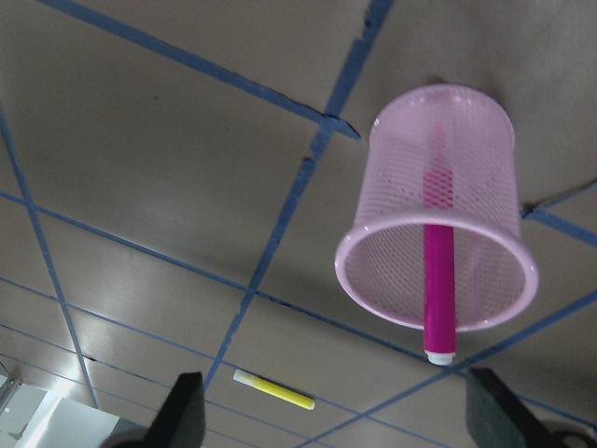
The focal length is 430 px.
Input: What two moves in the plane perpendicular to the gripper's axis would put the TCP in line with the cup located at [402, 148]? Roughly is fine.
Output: 0.04 metres right, then 0.09 metres up
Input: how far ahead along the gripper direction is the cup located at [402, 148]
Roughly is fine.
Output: Around 0.06 metres
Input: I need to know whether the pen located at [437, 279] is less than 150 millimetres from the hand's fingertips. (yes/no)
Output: Yes
